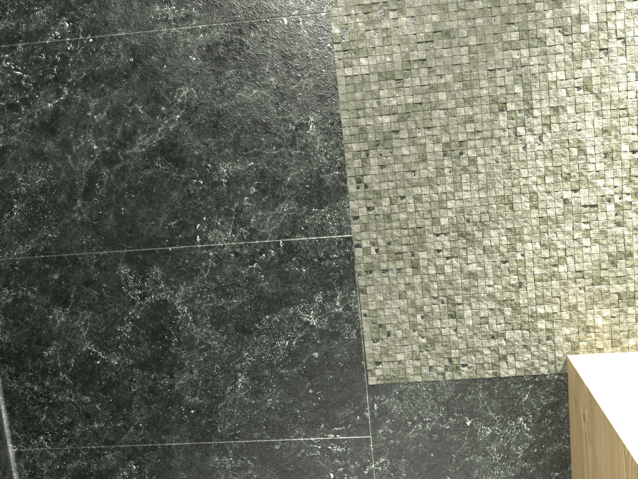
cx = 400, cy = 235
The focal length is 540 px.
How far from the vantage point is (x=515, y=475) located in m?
1.46

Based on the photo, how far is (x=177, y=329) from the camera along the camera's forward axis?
1.47 m

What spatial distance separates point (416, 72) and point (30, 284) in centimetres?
118

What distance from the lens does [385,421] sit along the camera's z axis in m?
1.46

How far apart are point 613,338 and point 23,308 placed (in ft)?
5.19

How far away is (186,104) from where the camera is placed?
138cm

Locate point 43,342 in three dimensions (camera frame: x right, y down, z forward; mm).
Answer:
(-987, 294, 1503)

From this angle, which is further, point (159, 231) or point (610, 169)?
point (159, 231)

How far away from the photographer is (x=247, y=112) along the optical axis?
1376mm

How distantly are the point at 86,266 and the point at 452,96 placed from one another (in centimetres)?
107

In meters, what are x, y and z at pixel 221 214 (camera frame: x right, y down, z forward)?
(-0.47, -0.05, 1.42)

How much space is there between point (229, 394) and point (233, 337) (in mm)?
163

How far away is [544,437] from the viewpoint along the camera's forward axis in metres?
1.44

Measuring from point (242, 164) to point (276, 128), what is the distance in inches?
5.1

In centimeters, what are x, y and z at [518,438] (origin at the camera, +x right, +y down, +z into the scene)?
(31, 54, 144)

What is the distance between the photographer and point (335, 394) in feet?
4.79

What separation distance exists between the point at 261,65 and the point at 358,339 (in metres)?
0.74

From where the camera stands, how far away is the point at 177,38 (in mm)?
1364

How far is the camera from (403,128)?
1.35 meters

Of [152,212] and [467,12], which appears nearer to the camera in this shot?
[467,12]

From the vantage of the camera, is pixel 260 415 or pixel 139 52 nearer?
pixel 139 52
